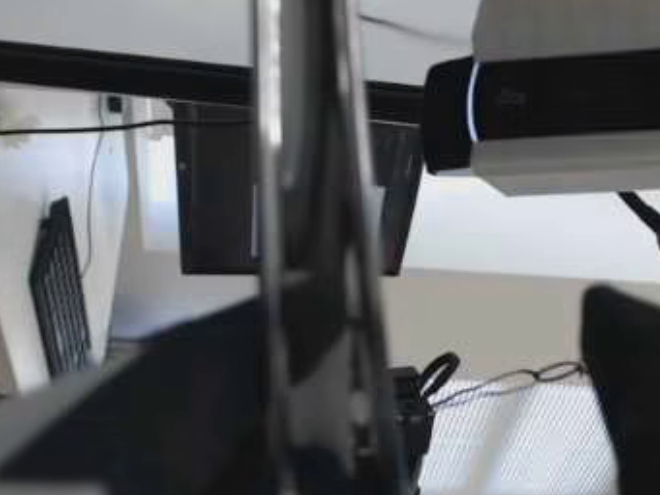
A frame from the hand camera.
**please estimate depth for point (461, 437)
Measure in m.**
3.17 m

**Find the depth of point (490, 356). Measure in m.**
2.75 m

**which one closer to camera, point (469, 472) or point (229, 87)?**
Point (229, 87)

**closer one? point (200, 242) / point (180, 86)**
Point (180, 86)

**Tell me the distance from the camera to point (93, 82). Measure in m.**
0.79 m

**Kindly provide the distance between point (469, 472) and point (180, 86). Measure in m.**
2.62 m

